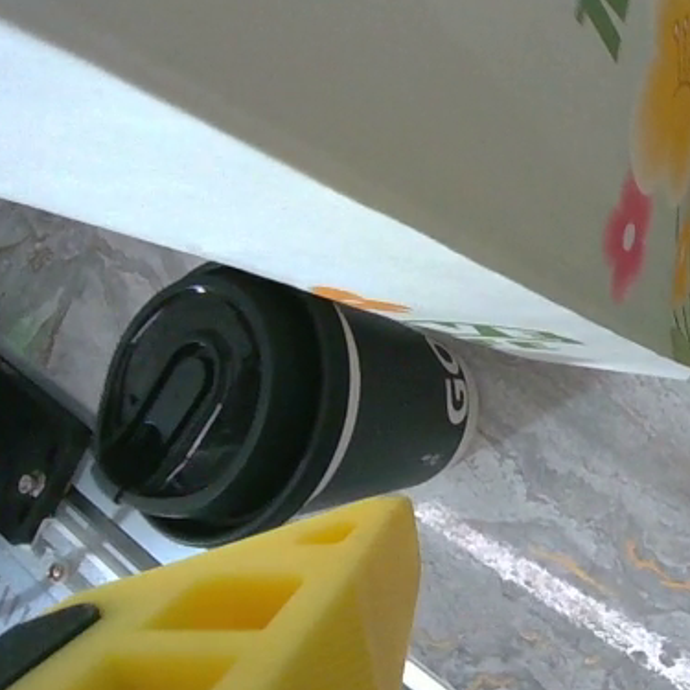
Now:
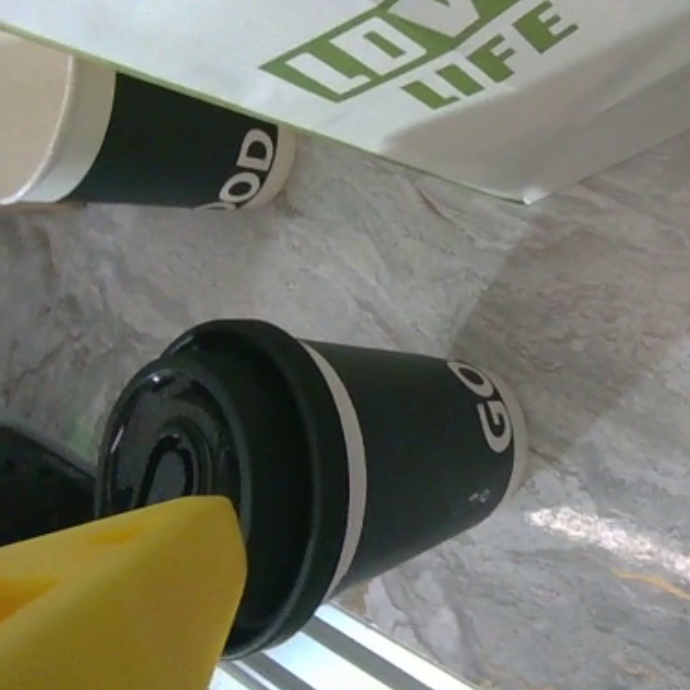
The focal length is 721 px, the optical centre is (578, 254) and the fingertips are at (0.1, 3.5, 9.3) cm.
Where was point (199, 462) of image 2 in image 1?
[221, 372]
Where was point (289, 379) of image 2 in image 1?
[315, 324]
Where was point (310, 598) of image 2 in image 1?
[289, 506]
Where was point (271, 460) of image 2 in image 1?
[288, 386]
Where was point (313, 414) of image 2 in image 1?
[330, 359]
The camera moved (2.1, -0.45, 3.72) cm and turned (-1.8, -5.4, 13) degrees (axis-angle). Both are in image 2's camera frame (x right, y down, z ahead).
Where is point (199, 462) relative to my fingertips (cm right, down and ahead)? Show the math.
Match in image 1: (221, 372)
Lens distortion: small
Without the rotation = (221, 372) rotated by (1.8, 5.4, -13) degrees = (334, 411)
Disparity in x = 334 − 199 = 135 px
Pixels from centre = 334 − 578 = -244 px
Depth = (focal length × move right − pixels from centre × move ahead) / disparity = (721 × 2.1 − (-244) × 3.72) / 135 = (1514.1 − (-907.68)) / 135 = 2421.78 / 135 = 17.9 cm
Right of the camera = (x − centre x) × depth / focal length = (199 − 578) × 17.9 / 721 = -9.4 cm
Down from the camera = (y − centre y) × depth / focal length = (462 − 254) × 17.9 / 721 = 5.2 cm
From the fingertips = (right, down, depth) − fingertips = (-9.4, 5.2, 17.9) − (0.1, 3.5, 9.3) = (-9.5, 1.7, 8.6) cm
If I closed now, would that point be between the fingertips? no
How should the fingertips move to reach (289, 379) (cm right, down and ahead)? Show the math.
Match in image 1: (315, 324)
Lens distortion: small
Without the rotation = (315, 324) rotated by (1.8, 5.4, -13) degrees = (409, 348)
Disparity in x = 409 − 289 = 120 px
Pixels from centre = 409 − 578 = -169 px
Depth = (focal length × move right − pixels from centre × move ahead) / disparity = (721 × 2.1 − (-169) × 3.72) / 120 = (1514.1 − (-628.68)) / 120 = 2142.78 / 120 = 17.9 cm
Right of the camera = (x − centre x) × depth / focal length = (289 − 578) × 17.9 / 721 = -7.2 cm
Down from the camera = (y − centre y) × depth / focal length = (379 − 254) × 17.9 / 721 = 3.1 cm
From the fingertips = (right, down, depth) − fingertips = (-7.2, 3.1, 17.9) − (0.1, 3.5, 9.3) = (-7.3, -0.4, 8.6) cm
If I closed now, would that point be between the fingertips? no
